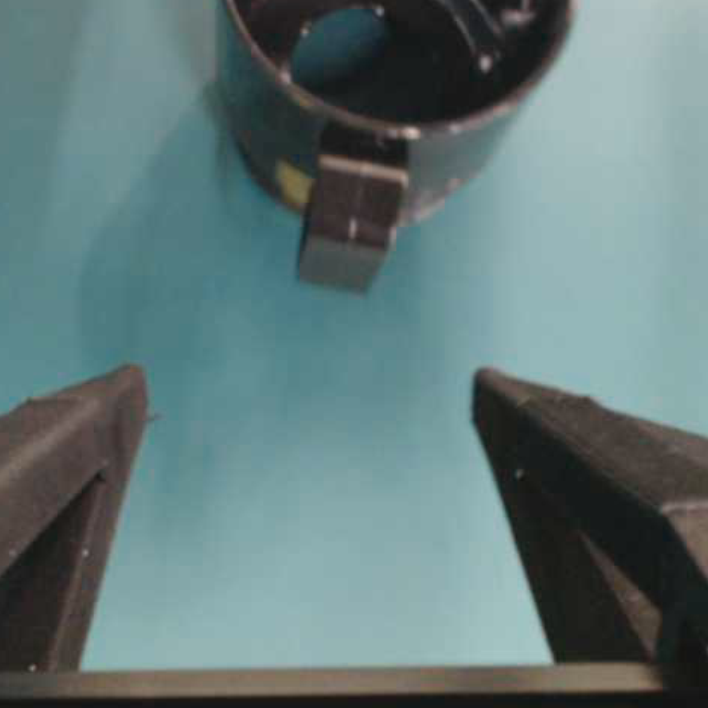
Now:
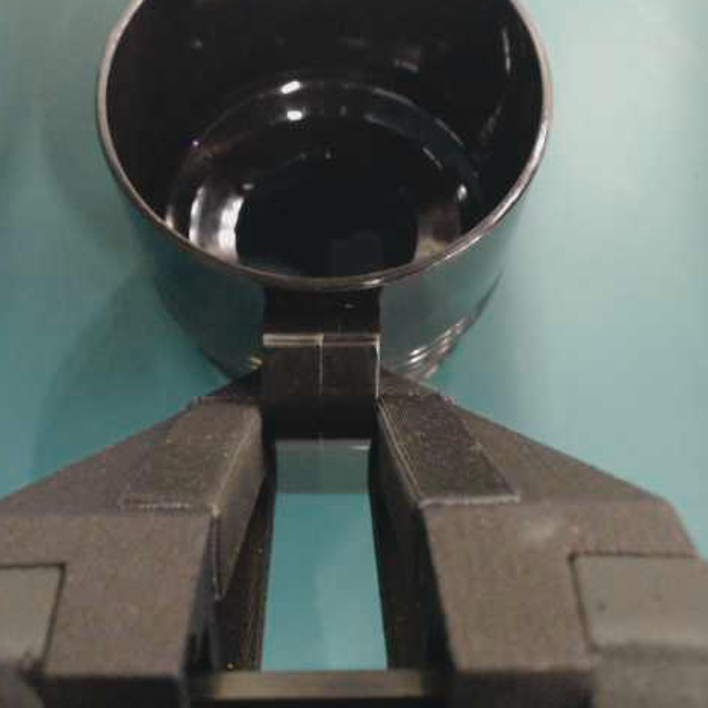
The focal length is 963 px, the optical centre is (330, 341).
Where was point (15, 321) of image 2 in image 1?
out of view
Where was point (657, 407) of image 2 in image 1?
out of view
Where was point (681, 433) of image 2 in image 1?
out of view
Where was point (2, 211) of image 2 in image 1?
out of view
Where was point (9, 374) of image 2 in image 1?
out of view
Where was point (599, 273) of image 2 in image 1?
out of view
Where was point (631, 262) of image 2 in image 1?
out of view
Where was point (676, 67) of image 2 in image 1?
out of view
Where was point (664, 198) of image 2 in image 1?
out of view
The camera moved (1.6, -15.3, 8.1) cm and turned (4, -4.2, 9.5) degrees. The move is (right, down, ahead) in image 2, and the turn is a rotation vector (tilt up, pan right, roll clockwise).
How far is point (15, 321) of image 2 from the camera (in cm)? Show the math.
In image 1: out of view, so can't triangulate
Depth ≈ 20.7 cm
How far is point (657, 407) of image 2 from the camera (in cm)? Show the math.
In image 1: out of view, so can't triangulate
Depth ≈ 20.0 cm
